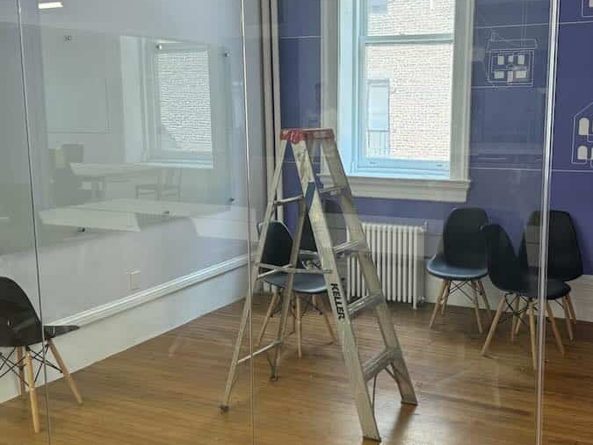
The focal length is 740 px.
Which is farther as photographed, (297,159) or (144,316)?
(144,316)

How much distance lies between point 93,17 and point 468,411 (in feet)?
6.20

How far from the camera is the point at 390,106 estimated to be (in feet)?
7.18

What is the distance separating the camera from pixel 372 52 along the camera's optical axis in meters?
2.19

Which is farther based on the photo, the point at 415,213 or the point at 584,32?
the point at 584,32

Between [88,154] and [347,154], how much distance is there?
1.10 m

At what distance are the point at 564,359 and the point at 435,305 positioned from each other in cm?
221

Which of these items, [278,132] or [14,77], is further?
[14,77]

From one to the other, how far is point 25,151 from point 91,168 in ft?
1.21

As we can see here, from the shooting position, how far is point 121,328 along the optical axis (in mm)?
2874

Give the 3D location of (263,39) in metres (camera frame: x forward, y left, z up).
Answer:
(2.36, 0.10, 0.58)

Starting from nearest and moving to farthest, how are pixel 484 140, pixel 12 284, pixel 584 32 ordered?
pixel 484 140, pixel 12 284, pixel 584 32

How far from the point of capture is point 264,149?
2.40 m

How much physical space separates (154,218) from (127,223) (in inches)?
5.3

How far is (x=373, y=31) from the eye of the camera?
2174mm

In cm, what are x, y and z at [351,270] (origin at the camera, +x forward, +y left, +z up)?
(232, -18, -15)

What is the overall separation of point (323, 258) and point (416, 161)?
0.45m

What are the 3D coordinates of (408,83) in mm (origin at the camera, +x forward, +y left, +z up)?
(2145, -330, 407)

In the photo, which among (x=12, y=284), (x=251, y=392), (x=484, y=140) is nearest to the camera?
(x=484, y=140)

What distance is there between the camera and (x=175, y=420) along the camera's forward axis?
9.17 ft

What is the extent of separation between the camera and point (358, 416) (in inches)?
93.4

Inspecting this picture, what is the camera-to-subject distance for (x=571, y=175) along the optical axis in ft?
16.1

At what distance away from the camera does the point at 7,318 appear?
3234 mm
